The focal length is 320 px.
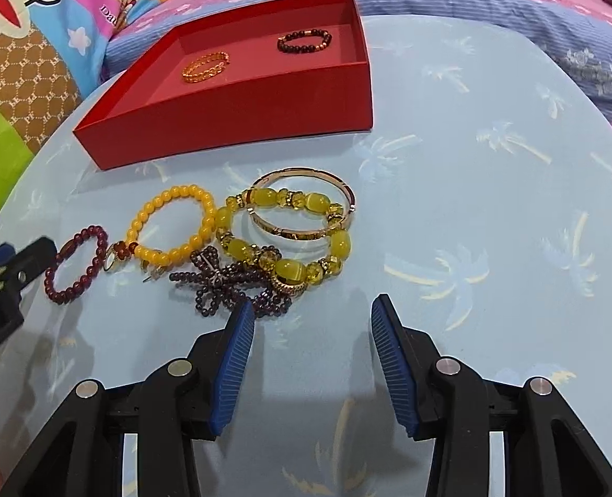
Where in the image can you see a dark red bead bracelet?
(75, 257)

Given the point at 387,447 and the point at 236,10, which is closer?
the point at 387,447

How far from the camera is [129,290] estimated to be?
171mm

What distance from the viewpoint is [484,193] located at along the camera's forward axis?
0.521ft

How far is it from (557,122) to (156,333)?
1.002 ft

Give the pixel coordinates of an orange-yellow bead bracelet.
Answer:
[172,223]

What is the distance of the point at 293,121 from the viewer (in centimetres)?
19.9

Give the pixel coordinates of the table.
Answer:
(520, 241)

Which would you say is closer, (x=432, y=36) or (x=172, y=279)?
(x=172, y=279)

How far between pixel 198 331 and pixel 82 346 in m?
0.084

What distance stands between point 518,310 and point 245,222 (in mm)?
148

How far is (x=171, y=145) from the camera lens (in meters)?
0.220

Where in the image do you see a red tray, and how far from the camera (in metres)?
(258,110), 0.191 metres

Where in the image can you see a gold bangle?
(206, 66)

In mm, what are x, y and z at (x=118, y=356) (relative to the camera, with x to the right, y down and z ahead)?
(-102, 60, 148)

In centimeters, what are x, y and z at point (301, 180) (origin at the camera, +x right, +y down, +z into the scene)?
(-0.3, -4.0, 18.9)

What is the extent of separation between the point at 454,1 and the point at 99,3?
0.645 meters

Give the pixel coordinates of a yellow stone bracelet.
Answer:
(284,241)

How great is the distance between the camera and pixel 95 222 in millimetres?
210

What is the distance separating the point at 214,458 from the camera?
115 mm

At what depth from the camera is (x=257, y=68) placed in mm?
293

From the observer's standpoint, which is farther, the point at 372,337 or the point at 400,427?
the point at 372,337

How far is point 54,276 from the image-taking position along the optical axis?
190mm
